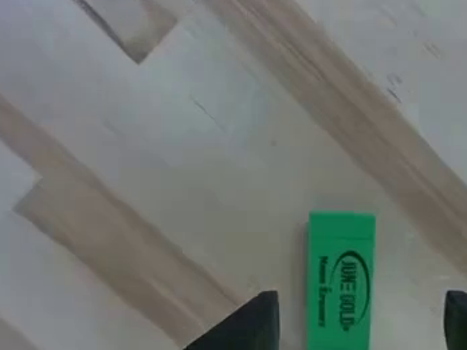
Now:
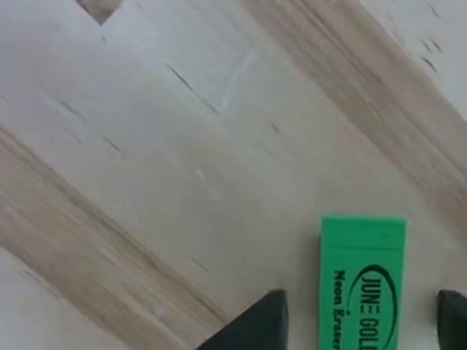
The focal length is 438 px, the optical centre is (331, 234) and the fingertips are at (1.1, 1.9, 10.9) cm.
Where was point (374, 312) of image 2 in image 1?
[351, 289]
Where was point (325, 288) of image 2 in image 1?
[312, 271]
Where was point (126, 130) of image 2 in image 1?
[156, 146]
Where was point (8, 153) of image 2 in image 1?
[63, 165]
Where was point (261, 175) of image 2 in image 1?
[261, 180]
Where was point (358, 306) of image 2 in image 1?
[339, 284]
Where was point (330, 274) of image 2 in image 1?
[316, 259]
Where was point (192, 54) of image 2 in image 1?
[208, 87]
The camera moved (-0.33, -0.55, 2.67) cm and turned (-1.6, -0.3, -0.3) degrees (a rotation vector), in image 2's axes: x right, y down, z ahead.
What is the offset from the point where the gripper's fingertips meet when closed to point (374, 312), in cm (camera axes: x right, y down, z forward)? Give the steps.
In image 1: (351, 289)
Lens distortion: small
Without the rotation = (351, 289) rotated by (1.6, 0.3, 0.3) degrees = (353, 277)
Shift in y = 277 − 312 = -35 px
Pixels from centre = 277 − 234 = 43 px
Depth = (focal length × move down − pixels from centre × move ahead) ÷ shift = (438 × (-0.55) − 43 × 2.67) ÷ (-35) = (-240.9 − 114.81) ÷ (-35) = -355.71 ÷ (-35) = 10.2 cm
Right of the camera = (x − centre x) × depth ÷ focal length = (374 − 331) × 10.2 ÷ 438 = 1.0 cm
Down from the camera = (y − centre y) × depth ÷ focal length = (312 − 234) × 10.2 ÷ 438 = 1.8 cm
From the fingertips = (right, down, depth) − fingertips = (1.0, 1.8, 10.2) − (1.1, 1.9, 10.9) = (-0.1, -0.1, -0.7) cm
Between the fingers? yes
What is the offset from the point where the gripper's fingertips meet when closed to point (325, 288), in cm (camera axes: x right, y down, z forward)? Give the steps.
In image 1: (312, 271)
Lens distortion: small
Without the rotation = (312, 271) rotated by (1.6, 0.3, 0.3) degrees = (314, 259)
Shift in y = 259 − 288 = -29 px
Pixels from centre = 259 − 234 = 25 px
Depth = (focal length × move down − pixels from centre × move ahead) ÷ shift = (438 × (-0.55) − 25 × 2.67) ÷ (-29) = (-240.9 − 66.75) ÷ (-29) = -307.65 ÷ (-29) = 10.6 cm
Right of the camera = (x − centre x) × depth ÷ focal length = (325 − 331) × 10.6 ÷ 438 = -0.1 cm
Down from the camera = (y − centre y) × depth ÷ focal length = (288 − 234) × 10.6 ÷ 438 = 1.3 cm
From the fingertips = (right, down, depth) − fingertips = (-0.1, 1.3, 10.6) − (1.1, 1.9, 10.9) = (-1.2, -0.6, -0.3) cm
Between the fingers? yes
